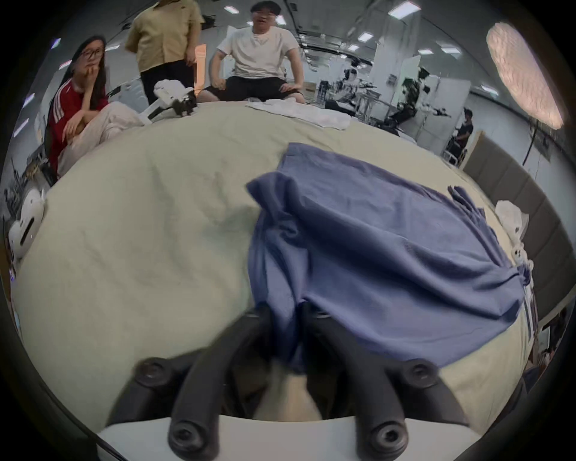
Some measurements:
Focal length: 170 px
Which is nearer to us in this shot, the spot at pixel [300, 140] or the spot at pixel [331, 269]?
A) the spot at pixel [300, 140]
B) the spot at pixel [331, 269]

B)

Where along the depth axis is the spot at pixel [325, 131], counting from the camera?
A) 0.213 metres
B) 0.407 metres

B)

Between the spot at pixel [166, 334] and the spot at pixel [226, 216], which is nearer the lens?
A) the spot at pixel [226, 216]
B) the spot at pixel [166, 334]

B)

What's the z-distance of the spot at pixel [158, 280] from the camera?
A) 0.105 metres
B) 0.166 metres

A)

